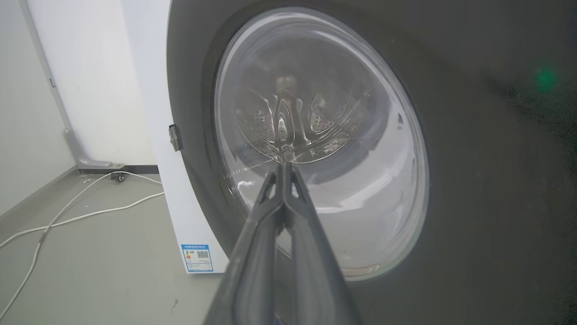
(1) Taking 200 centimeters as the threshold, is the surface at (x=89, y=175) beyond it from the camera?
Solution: No
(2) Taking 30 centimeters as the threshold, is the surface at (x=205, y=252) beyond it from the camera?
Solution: Yes
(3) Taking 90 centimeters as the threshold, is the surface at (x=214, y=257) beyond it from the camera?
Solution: No
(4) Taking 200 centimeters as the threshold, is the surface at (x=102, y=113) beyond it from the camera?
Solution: No
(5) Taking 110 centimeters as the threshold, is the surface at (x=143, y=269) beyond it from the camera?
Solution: No
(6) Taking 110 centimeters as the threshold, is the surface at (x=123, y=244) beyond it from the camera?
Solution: No
